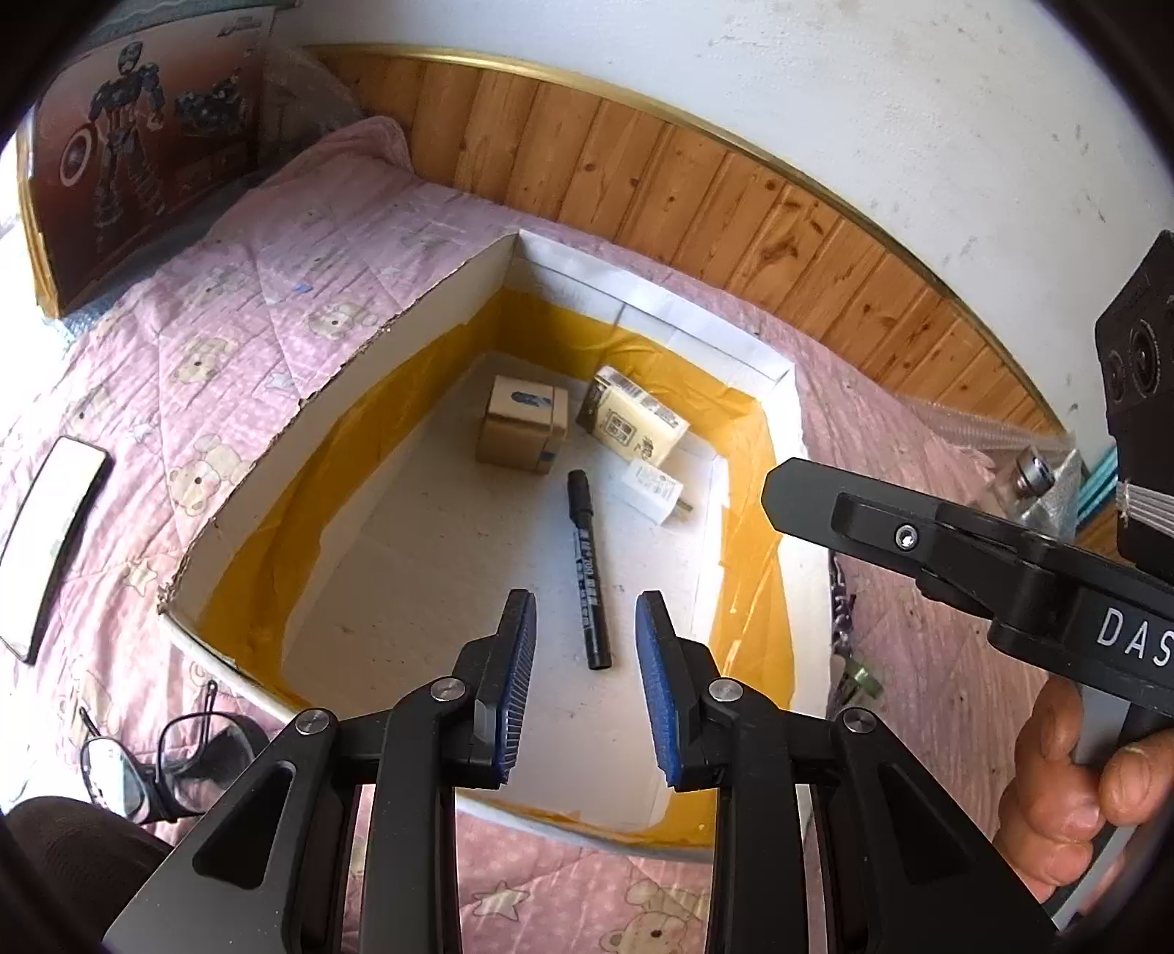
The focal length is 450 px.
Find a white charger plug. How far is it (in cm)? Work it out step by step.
Position in the image: (654, 496)
Endpoints: (642, 513), (668, 474)
Span in pixels = √((668 - 642)² + (513 - 474)²) = 47 px
True span ≈ 3.4 cm
Distance = focal length · true span / span in pixels = 450 · 3.4 / 47 = 32.6 cm
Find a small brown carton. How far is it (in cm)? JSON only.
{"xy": [522, 430], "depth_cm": 27.6}
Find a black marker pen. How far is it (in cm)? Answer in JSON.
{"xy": [588, 573], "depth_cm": 26.7}
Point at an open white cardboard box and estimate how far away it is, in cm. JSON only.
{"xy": [661, 301], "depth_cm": 28.7}
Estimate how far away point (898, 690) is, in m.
0.30
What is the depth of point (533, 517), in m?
0.29
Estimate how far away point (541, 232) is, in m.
0.54
